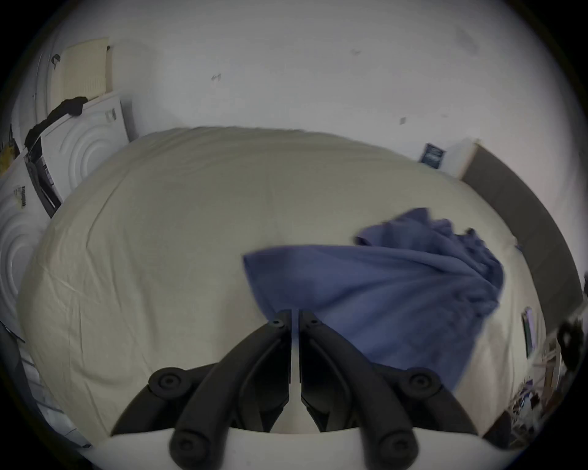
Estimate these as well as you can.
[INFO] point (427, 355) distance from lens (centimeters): 14.0
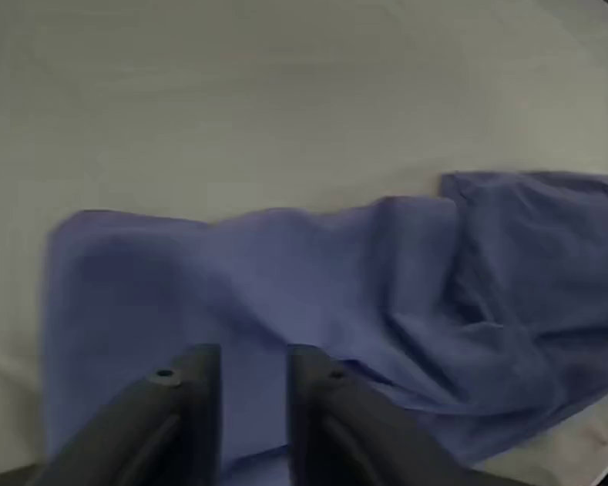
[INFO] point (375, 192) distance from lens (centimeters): 28.8
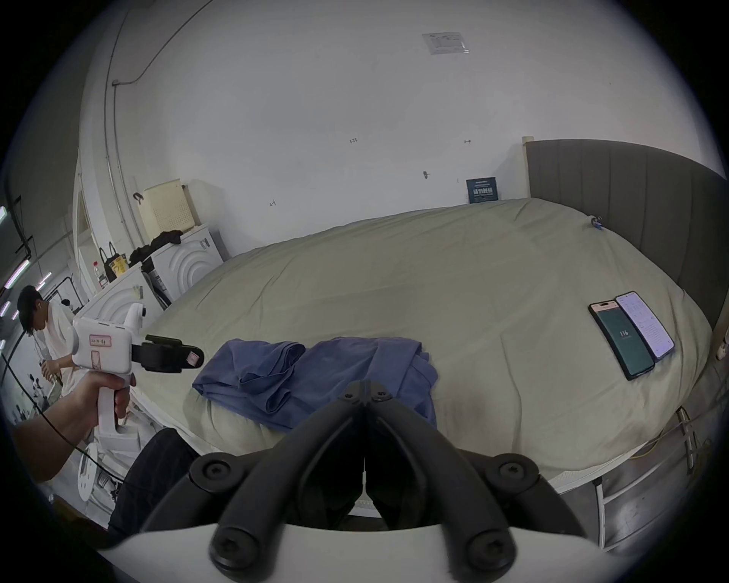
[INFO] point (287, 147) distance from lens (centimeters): 106.7
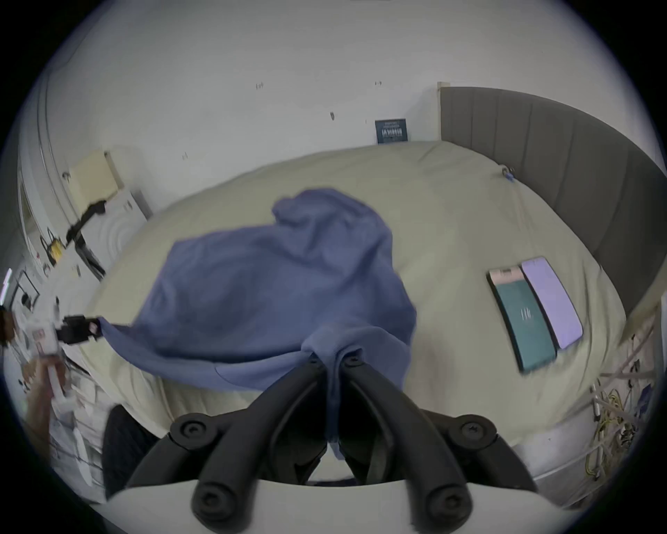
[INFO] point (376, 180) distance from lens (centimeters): 51.9
